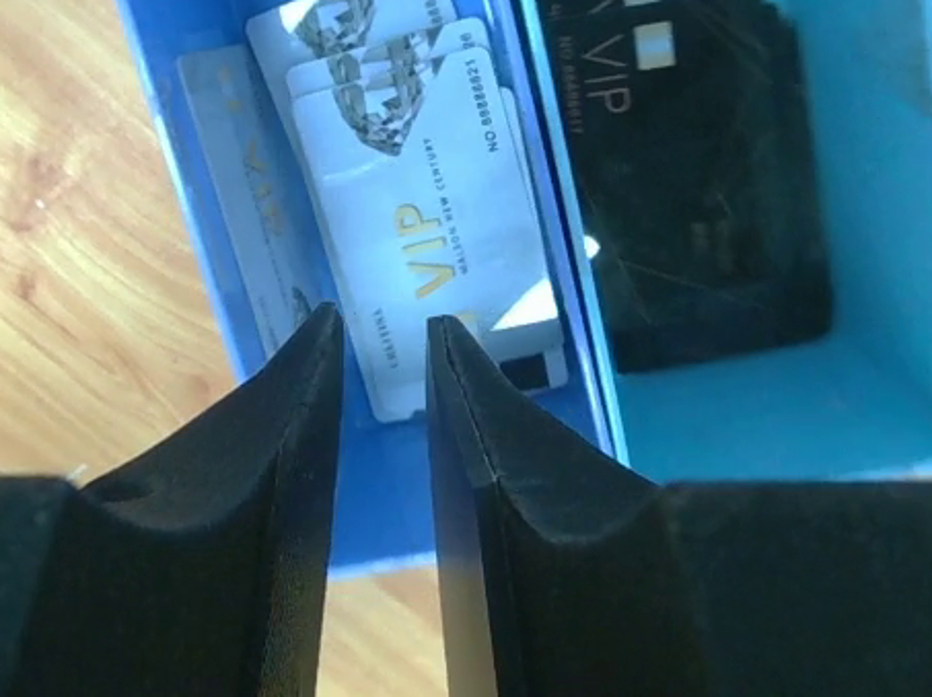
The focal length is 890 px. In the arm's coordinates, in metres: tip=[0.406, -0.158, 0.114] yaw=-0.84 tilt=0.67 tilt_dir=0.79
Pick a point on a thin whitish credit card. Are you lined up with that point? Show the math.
Thin whitish credit card: pixel (426, 206)
Spot straight below the gripper: (405, 222)
Offset right in the image ~ 0.005 m
Offset up in the image ~ 0.005 m
Image right, in the arm's axes = (cos(yaw), sin(yaw)) = (cos(-0.84), sin(-0.84)) = (0.667, -0.745)
Image up, in the arm's axes = (-sin(yaw), cos(yaw)) = (0.745, 0.667)
Move = offset right * image right + offset up * image up = 0.005 * (0.667, -0.745) + 0.005 * (0.745, 0.667) = (0.007, 0.000) m
New position = tip + move = (0.406, -0.158) + (0.007, 0.000) = (0.413, -0.158) m
Length of the move = sqrt(0.007**2 + 0.000**2) = 0.007 m
Lined up (within 0.02 m)? 0.007 < 0.02, so yes
